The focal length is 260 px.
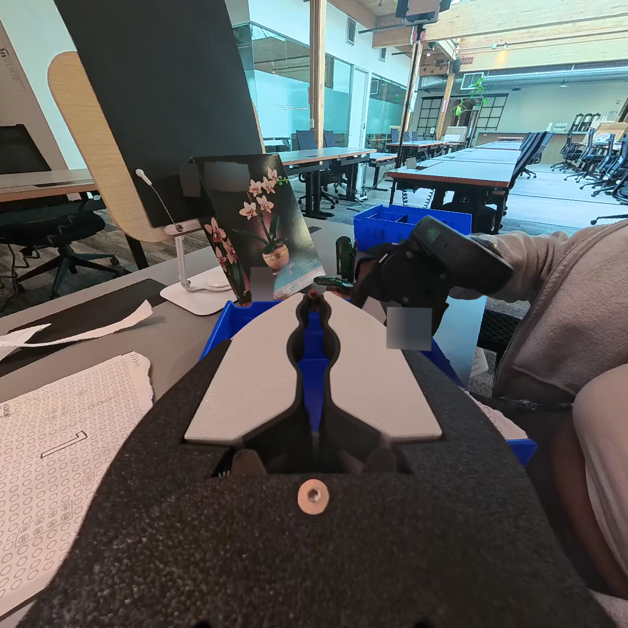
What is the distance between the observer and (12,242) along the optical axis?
61.88 inches

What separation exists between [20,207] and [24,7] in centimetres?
346.9

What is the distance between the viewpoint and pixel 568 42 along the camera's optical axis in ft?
15.138

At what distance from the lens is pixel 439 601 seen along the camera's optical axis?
0.125 feet

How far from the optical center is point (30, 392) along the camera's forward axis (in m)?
0.348

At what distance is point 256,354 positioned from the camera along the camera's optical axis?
0.089 m

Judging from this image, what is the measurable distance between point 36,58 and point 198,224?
183.38 inches

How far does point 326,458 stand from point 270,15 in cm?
663.7

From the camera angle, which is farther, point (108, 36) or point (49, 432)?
point (108, 36)

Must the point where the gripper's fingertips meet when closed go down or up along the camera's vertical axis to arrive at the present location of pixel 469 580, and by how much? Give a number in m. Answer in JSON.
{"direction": "down", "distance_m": 0.049}

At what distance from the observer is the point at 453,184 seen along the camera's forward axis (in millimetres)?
1727

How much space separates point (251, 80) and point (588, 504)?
20.870ft

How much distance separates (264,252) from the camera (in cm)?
47.1

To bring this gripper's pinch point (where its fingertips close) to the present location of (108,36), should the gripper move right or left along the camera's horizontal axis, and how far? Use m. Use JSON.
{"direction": "left", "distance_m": 0.273}

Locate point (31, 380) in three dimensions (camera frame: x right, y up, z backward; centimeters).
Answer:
(-39.3, -9.3, -36.7)

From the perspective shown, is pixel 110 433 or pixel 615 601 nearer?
pixel 615 601

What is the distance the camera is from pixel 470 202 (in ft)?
6.394

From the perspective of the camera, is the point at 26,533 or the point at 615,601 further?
the point at 26,533

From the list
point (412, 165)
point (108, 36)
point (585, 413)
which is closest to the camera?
point (585, 413)

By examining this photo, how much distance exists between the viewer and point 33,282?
200.1cm

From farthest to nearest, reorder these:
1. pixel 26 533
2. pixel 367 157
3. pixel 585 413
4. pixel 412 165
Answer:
1. pixel 367 157
2. pixel 412 165
3. pixel 585 413
4. pixel 26 533

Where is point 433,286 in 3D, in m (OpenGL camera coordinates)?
(0.115, 0.026, -0.252)

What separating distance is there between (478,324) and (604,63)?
787.4cm

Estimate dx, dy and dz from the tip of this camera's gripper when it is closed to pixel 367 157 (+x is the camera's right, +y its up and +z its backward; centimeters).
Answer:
(79.8, 234.3, -381.5)

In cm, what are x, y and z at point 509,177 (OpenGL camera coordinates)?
(123.7, 86.1, -166.5)

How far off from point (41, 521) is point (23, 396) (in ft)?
0.624

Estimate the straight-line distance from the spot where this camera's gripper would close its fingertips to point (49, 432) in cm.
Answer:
36.6
